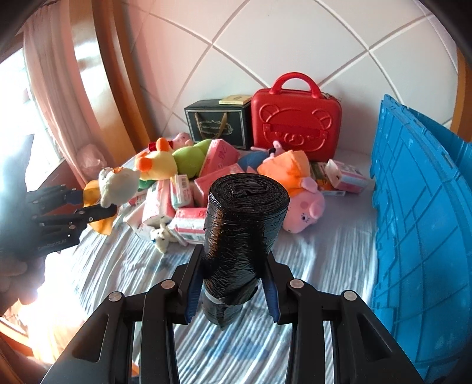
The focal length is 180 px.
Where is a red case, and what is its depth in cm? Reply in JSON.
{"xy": [303, 120], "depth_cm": 48.2}
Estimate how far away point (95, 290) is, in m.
0.345
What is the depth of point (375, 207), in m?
0.324
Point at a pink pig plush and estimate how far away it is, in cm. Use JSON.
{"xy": [307, 206], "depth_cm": 37.4}
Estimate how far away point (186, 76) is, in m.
0.667
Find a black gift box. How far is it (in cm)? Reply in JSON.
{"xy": [205, 115], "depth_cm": 64.9}
